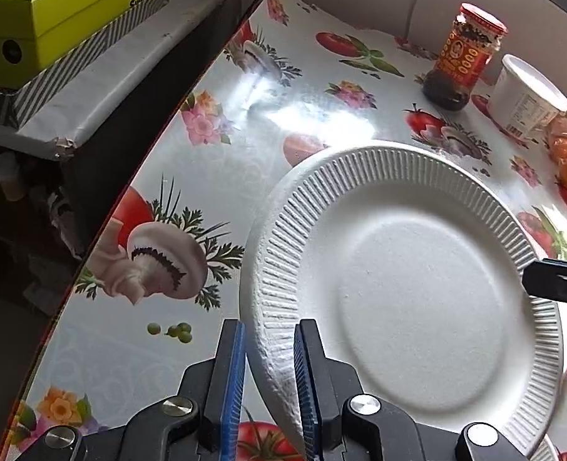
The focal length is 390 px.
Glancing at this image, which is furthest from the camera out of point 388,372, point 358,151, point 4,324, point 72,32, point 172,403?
point 4,324

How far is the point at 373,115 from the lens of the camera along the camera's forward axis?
15.29 inches

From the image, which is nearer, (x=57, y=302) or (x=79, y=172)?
(x=79, y=172)

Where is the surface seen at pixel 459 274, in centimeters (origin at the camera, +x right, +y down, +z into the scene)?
(8.9, 2.2, 17.9)

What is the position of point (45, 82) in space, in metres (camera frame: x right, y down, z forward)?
(-0.210, -0.133, 0.276)

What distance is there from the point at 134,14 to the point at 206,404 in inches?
18.00

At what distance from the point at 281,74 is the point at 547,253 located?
0.345m

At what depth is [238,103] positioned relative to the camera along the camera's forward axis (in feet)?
1.110

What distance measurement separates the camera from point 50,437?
2.39 inches

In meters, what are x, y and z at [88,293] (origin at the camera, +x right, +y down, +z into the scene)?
(-0.112, 0.036, 0.199)

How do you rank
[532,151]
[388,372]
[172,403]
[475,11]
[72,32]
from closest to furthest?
1. [172,403]
2. [388,372]
3. [72,32]
4. [475,11]
5. [532,151]

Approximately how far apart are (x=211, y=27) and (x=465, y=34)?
41.2 cm

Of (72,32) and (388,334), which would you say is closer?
(388,334)

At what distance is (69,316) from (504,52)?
75.2 cm

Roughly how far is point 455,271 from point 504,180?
0.279 m

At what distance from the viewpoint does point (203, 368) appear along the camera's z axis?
0.310 ft

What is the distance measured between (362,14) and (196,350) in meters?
0.604

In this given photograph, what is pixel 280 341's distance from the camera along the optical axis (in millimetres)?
131

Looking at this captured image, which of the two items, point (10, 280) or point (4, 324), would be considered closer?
point (4, 324)

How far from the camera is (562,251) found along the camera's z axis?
0.349 metres

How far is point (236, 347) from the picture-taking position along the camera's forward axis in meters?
0.106

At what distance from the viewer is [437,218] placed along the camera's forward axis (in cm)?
19.2

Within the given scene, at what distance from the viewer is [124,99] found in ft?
1.159
